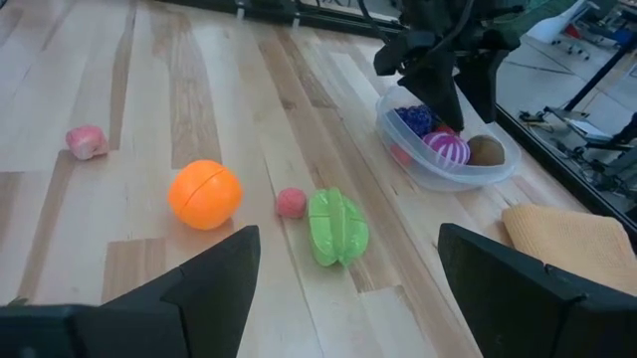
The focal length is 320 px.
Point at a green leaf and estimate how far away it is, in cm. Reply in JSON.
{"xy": [339, 230], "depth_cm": 24.5}
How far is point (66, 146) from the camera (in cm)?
27.4
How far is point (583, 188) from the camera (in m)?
0.48
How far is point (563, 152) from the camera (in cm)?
265.5
